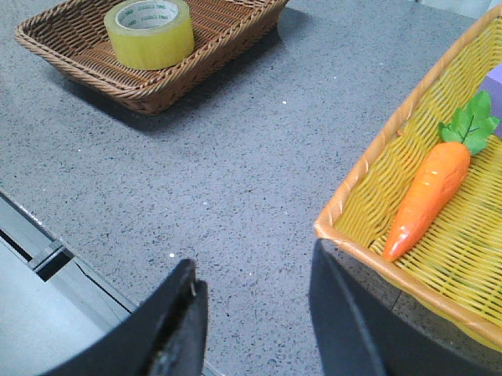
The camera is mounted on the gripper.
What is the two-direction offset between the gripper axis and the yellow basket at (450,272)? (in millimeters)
161 right; 113 down

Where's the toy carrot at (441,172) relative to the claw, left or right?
right

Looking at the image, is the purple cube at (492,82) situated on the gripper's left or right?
right

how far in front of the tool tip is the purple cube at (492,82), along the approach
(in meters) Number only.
0.293

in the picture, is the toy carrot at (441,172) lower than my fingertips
no

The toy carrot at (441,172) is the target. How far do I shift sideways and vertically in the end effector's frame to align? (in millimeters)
167 right; 45 down

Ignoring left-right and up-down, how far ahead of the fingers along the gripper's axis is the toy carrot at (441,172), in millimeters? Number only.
228

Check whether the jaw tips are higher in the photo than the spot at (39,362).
yes

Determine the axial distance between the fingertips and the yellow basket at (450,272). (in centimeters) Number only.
17.6

